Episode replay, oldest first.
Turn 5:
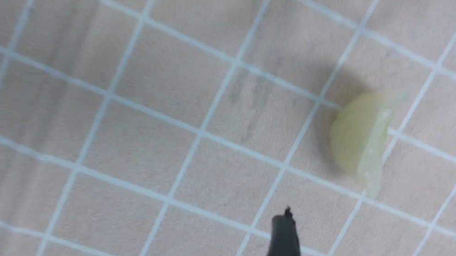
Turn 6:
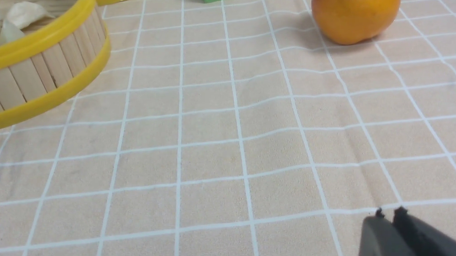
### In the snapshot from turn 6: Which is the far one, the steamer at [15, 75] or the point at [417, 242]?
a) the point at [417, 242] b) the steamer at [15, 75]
b

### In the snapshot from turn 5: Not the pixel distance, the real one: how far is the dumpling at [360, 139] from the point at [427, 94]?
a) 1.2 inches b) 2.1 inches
b

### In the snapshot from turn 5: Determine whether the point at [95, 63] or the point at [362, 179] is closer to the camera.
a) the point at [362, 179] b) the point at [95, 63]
b

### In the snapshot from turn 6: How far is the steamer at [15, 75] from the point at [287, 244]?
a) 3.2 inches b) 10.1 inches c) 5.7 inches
b

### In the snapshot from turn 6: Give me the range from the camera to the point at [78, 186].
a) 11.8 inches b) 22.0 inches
a

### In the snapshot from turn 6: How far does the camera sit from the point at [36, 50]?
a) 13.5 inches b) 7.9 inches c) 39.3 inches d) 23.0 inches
a

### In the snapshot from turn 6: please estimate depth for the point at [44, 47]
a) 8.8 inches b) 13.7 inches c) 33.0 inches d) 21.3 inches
b

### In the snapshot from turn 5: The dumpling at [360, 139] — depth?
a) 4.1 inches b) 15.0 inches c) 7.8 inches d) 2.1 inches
c

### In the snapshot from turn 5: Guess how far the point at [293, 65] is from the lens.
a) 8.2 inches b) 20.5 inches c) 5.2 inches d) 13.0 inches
a

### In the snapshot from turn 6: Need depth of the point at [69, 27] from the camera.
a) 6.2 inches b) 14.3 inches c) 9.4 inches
b

